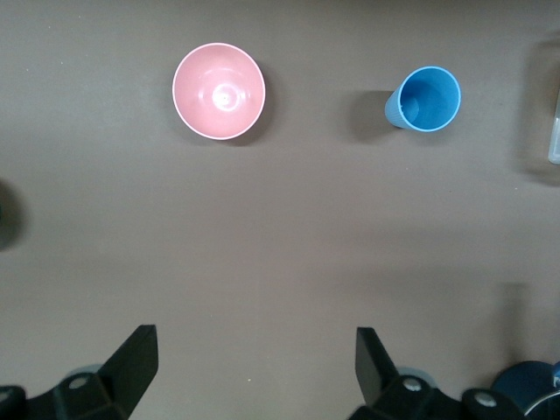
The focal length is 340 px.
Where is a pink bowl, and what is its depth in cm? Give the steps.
Pixel: (219, 82)
Endpoints: (185, 57), (252, 124)
Size in the image = sqrt((252 - 185)^2 + (124 - 57)^2) = 95 px
Actual size ≈ 13.5 cm
Depth = focal length * actual size / size in the image = 340 * 13.5 / 95 = 48.3 cm
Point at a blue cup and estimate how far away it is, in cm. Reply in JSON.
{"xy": [424, 104], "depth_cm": 51.8}
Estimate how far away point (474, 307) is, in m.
0.596
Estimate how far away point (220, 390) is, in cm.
62.8
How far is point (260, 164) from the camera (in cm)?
55.9
